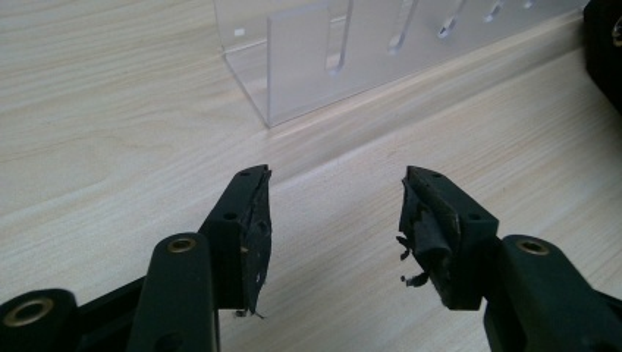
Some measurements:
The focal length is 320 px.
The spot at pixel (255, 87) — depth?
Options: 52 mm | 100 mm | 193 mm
193 mm
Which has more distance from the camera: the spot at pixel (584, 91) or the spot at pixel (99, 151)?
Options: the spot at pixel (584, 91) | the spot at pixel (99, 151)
the spot at pixel (584, 91)
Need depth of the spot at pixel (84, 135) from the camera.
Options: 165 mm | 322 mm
165 mm
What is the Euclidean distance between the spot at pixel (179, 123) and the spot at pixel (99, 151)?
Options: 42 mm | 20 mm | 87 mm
42 mm
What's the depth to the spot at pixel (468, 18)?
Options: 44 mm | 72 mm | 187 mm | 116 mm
187 mm
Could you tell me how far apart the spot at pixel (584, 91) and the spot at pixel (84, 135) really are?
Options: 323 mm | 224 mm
323 mm
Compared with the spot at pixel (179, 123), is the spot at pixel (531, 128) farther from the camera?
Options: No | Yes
Yes
